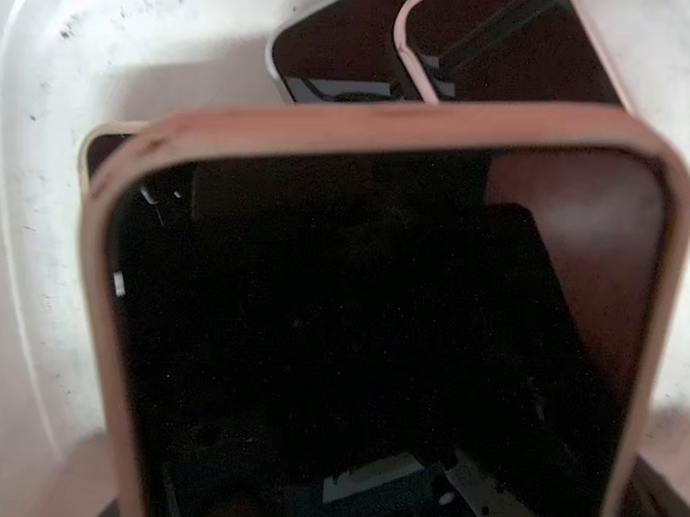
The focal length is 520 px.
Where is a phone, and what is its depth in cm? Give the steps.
Pixel: (330, 57)
Endpoints: (269, 40), (391, 37)
Apparent span = sqrt((391 - 269)^2 + (40 - 37)^2) = 122 px
Actual span: about 5.1 cm
Distance from the camera = focal length * actual span / apparent span = 520 * 5.1 / 122 = 21.7 cm
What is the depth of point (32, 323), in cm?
24.0
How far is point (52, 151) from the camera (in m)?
0.240
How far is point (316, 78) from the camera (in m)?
0.215
